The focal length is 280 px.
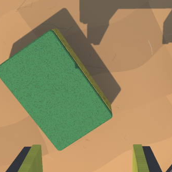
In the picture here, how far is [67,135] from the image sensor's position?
0.842 ft

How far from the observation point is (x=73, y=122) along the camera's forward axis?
0.830 feet

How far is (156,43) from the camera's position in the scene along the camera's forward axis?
26.8cm

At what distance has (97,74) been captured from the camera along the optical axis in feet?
0.911

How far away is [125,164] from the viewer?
0.986 ft

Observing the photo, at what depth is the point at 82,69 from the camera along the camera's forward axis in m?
0.254

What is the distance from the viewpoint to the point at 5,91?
286 mm

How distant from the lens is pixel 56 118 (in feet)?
0.829

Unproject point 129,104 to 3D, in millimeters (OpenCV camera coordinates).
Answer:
(45, 19, 284)

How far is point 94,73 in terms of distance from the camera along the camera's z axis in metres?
0.277
